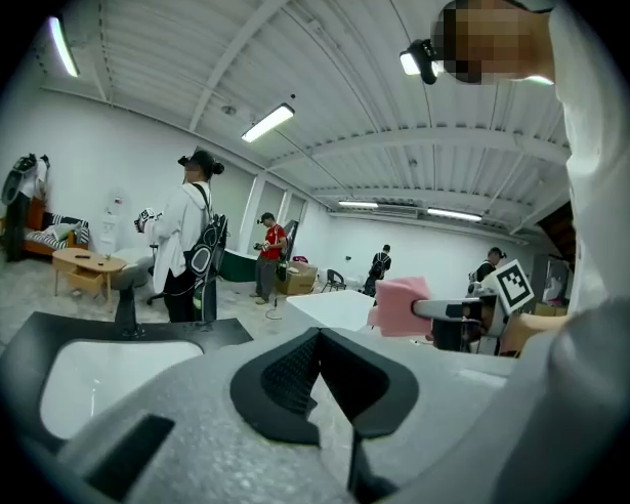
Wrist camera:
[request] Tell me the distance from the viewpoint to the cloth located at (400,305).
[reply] Approximately 230 mm.
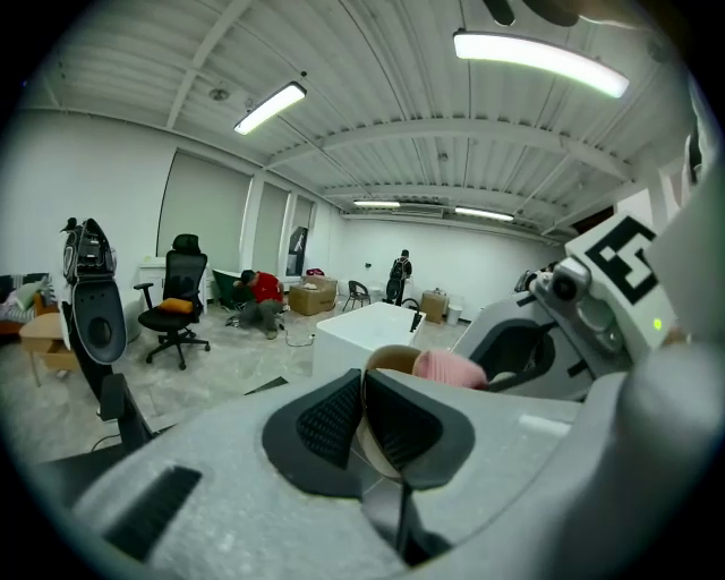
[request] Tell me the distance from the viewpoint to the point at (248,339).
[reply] Approximately 1833 mm.
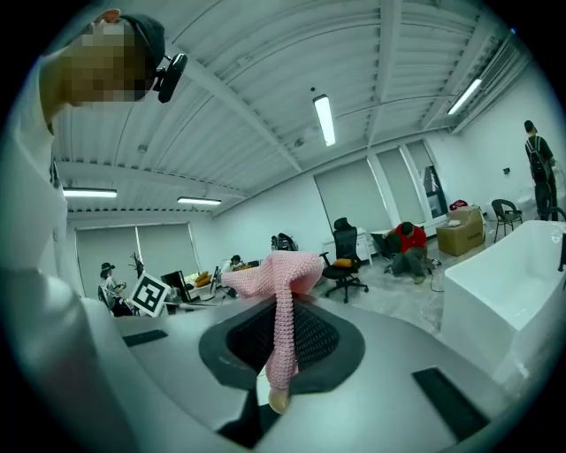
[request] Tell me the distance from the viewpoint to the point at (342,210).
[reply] Approximately 3369 mm.
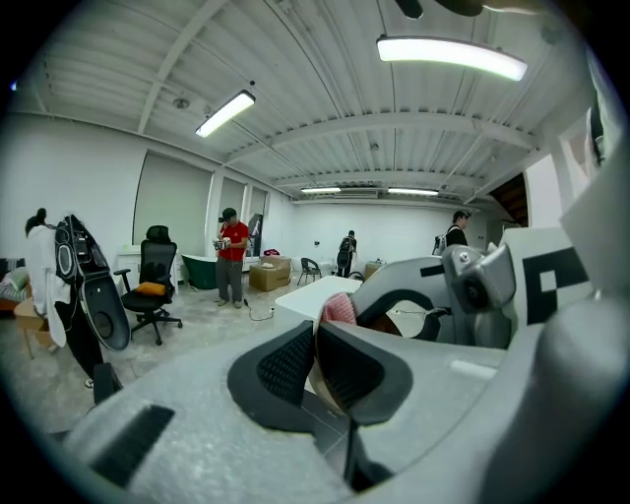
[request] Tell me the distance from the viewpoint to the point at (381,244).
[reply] Approximately 4472 mm.
